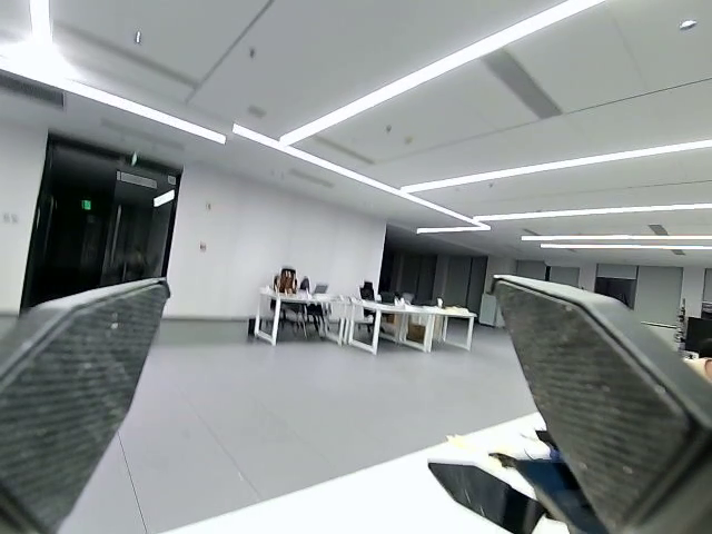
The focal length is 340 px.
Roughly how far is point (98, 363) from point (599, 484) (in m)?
0.114

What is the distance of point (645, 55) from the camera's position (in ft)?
6.541

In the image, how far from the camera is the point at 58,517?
0.072 m

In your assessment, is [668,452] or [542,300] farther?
[542,300]

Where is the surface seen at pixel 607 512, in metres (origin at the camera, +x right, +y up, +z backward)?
(0.054, -0.049, -0.071)

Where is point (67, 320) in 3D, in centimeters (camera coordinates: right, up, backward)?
(-5.8, -0.8, -6.9)

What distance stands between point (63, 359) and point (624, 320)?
0.373ft

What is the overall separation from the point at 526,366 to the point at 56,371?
108mm

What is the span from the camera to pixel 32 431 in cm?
6.5

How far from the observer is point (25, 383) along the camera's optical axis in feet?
0.203

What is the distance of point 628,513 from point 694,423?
2.6 cm

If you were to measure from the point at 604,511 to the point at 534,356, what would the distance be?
34 mm

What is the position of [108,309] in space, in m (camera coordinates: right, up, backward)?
(-0.056, -0.006, -0.076)

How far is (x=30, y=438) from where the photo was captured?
65 mm

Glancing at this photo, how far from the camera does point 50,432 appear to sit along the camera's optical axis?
0.068 m

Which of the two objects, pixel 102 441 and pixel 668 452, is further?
pixel 102 441

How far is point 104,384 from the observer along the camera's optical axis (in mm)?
79

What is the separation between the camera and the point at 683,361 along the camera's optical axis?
2.46 inches

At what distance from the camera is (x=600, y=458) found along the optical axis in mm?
71
